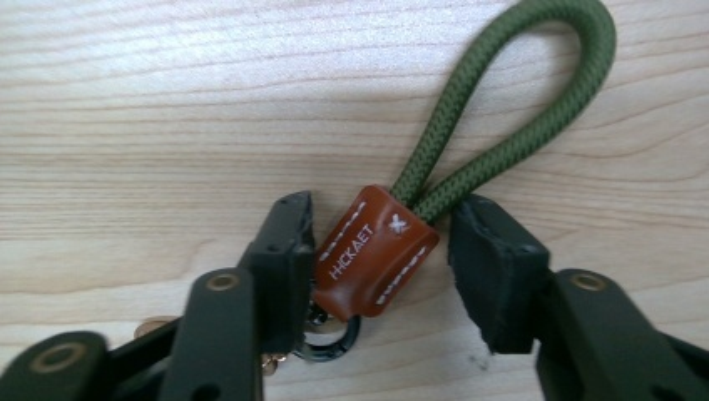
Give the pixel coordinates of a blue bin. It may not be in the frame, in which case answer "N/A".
N/A
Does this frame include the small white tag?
no
Give the depth of the brown leather tag relative to the camera. I need it in cm. Leave out the unit. It may not be in the frame, in which case answer "N/A".
9.5
